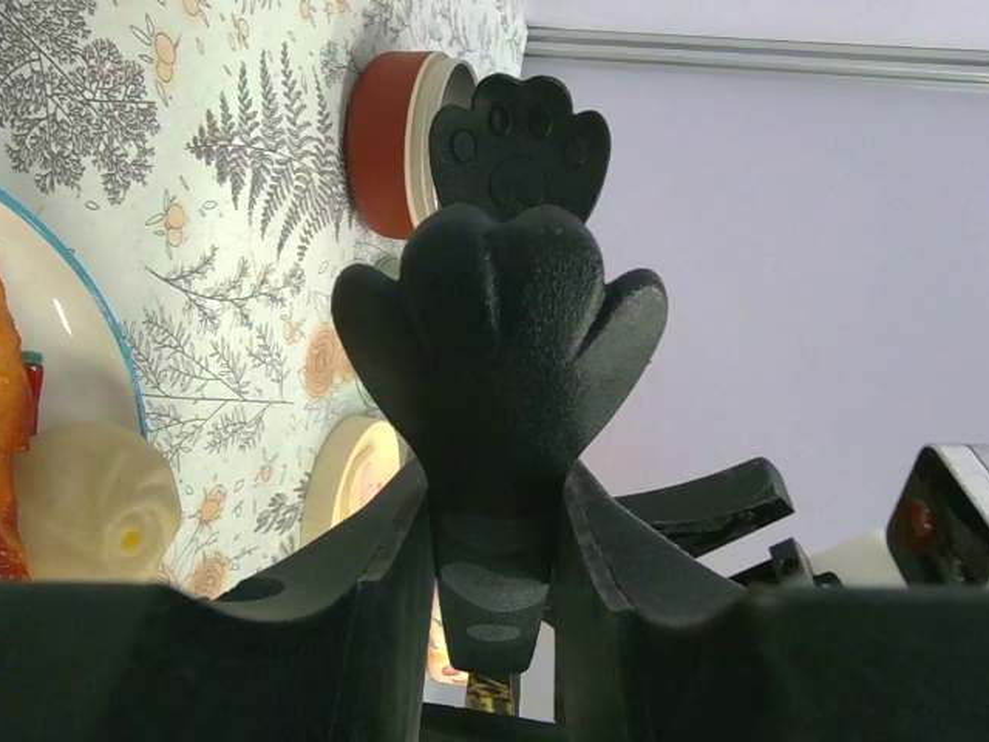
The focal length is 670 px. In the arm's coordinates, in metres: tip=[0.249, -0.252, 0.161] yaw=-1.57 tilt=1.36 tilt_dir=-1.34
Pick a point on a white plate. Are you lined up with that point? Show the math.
White plate: at (68, 328)
Spot straight below the gripper: (25, 385)
Gap right in the picture ≈ 0.029 m
Gap up in the picture ≈ -0.002 m
Picture right, in the arm's axes = (cos(yaw), sin(yaw)) = (cos(-1.57), sin(-1.57)) = (0.001, -1.000)
Picture up, in the arm's axes = (-sin(yaw), cos(yaw)) = (1.000, 0.001)
Move = gap right × picture right + gap up × picture up = 0.029 × (0.001, -1.000) + (-0.002) × (1.000, 0.001) = (-0.002, -0.029) m
New position = tip + move = (0.249, -0.252) + (-0.002, -0.029) = (0.247, -0.281) m
Distance to move = √((-0.002)² + (-0.029)²) = 0.029 m
Lined up (within 0.02 m)? 0.029 ≥ 0.02, so no
